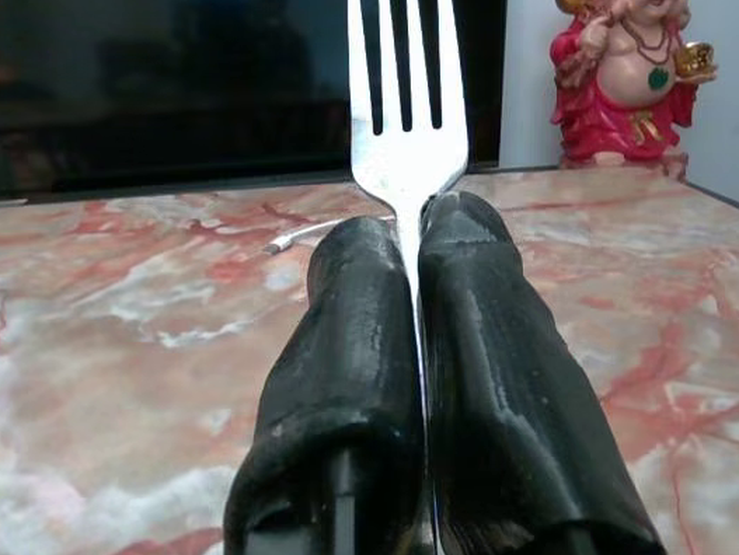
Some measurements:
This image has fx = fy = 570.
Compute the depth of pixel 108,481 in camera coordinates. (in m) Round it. 0.28 metres
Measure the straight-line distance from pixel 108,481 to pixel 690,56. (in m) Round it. 1.26 metres
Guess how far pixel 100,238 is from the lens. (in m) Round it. 0.61 metres
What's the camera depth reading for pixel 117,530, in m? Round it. 0.25 metres
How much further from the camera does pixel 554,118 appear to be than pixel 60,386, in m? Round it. 0.84 metres
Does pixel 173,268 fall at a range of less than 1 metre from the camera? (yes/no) yes
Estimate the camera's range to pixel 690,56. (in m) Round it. 1.12 metres
